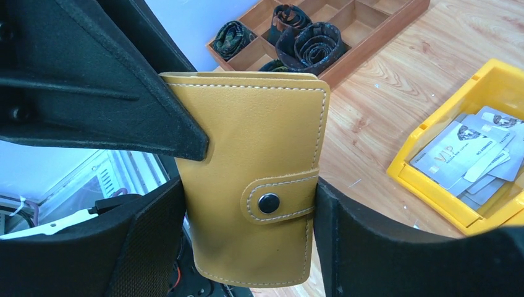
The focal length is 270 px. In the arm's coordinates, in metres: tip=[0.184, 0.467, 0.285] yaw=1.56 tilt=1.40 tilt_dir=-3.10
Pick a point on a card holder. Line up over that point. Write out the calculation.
Card holder: pixel (259, 111)
Spot straight below the gripper: (248, 181)
Offset right in the picture ≈ 0.024 m
Offset up in the picture ≈ 0.004 m
Picture right, in the arm's axes = (cos(yaw), sin(yaw)) = (cos(1.56), sin(1.56)) = (0.011, 1.000)
Picture up, in the arm's axes = (-sin(yaw), cos(yaw)) = (-1.000, 0.011)
Move = offset right · picture right + offset up · picture up = 0.024 · (0.011, 1.000) + 0.004 · (-1.000, 0.011) = (-0.004, 0.024) m
Goal = tip + move = (0.184, 0.467) + (-0.004, 0.024) = (0.180, 0.491) m
Length of the move = √((-0.004)² + 0.024²) = 0.024 m
Already lined up (within 0.02 m)? 0.024 ≥ 0.02, so no
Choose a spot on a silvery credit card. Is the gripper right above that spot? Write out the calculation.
Silvery credit card: pixel (461, 145)
Spot straight below the gripper: (248, 181)
Offset right in the picture ≈ 0.201 m
Offset up in the picture ≈ 0.114 m
Picture right, in the arm's axes = (cos(yaw), sin(yaw)) = (cos(1.56), sin(1.56)) = (0.011, 1.000)
Picture up, in the arm's axes = (-sin(yaw), cos(yaw)) = (-1.000, 0.011)
Move = offset right · picture right + offset up · picture up = 0.201 · (0.011, 1.000) + 0.114 · (-1.000, 0.011) = (-0.112, 0.202) m
Goal = tip + move = (0.184, 0.467) + (-0.112, 0.202) = (0.072, 0.669) m
Length of the move = √((-0.112)² + 0.202²) = 0.231 m
Lined up (within 0.02 m)? 0.231 ≥ 0.02, so no
